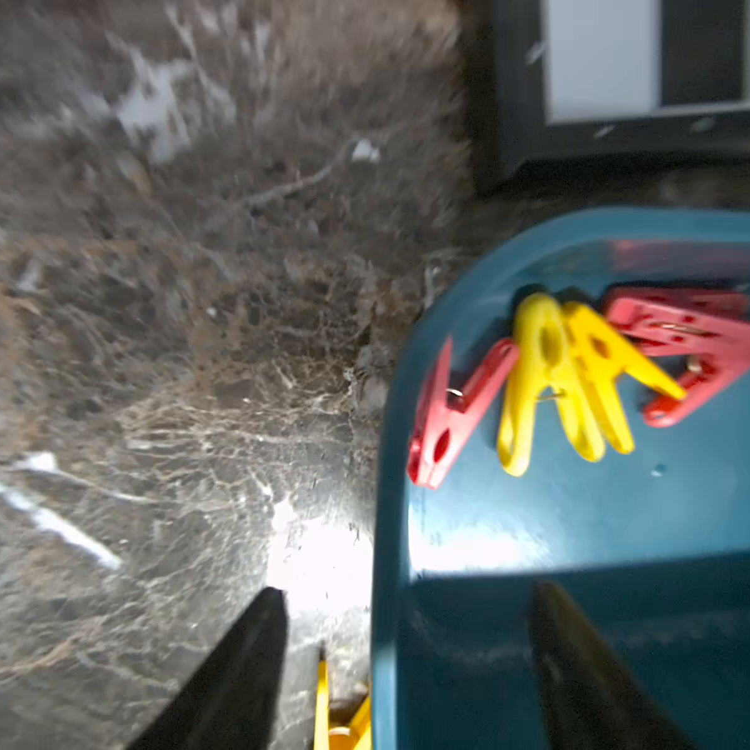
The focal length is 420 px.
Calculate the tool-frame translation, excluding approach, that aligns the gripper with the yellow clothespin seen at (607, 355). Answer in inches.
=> 2.8in right, then 1.0in up
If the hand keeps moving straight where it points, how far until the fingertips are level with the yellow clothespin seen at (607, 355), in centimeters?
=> approx. 7.0cm
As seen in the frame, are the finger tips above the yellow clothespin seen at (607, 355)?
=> no
